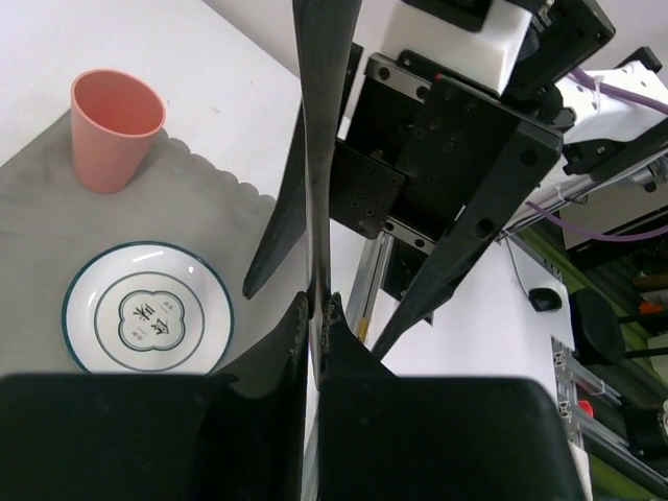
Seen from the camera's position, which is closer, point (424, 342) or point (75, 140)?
point (75, 140)

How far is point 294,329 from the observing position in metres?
0.108

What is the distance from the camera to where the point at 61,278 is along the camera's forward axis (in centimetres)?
42.7

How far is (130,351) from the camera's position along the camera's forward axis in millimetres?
433

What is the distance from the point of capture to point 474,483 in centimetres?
2.9

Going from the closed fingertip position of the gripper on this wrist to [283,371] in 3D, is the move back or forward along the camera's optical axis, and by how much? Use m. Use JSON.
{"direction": "back", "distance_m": 0.068}

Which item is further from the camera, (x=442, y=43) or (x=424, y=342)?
(x=424, y=342)

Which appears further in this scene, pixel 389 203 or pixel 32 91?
pixel 32 91

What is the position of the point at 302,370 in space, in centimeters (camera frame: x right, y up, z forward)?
(-0.7, -2.4, 8.6)

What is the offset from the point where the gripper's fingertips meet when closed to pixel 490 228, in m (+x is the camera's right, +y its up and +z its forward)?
(0.077, 0.029, 0.036)

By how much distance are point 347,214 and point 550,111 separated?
0.191 meters

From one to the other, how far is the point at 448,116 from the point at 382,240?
0.580 meters

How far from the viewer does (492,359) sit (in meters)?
0.796

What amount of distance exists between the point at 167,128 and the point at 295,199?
48.8 centimetres

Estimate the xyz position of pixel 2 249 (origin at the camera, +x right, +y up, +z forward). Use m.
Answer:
(-0.333, 0.004, 0.407)

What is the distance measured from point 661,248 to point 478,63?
14.652ft

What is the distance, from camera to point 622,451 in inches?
34.67

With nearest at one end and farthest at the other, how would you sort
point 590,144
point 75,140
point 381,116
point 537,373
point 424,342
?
point 381,116
point 75,140
point 590,144
point 424,342
point 537,373

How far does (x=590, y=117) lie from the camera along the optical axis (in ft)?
1.131

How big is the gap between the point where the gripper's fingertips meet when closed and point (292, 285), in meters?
0.443

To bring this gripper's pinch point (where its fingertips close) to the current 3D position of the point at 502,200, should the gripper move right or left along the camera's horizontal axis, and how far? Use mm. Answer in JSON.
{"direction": "right", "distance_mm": 79}

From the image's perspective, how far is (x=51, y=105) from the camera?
1.666 ft

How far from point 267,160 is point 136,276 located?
308 millimetres

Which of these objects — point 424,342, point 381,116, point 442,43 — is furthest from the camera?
point 424,342

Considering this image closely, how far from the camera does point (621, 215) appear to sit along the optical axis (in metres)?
2.812

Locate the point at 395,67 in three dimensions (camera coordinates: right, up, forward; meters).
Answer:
(0.028, 0.087, 0.190)

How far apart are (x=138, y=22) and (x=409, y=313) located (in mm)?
709
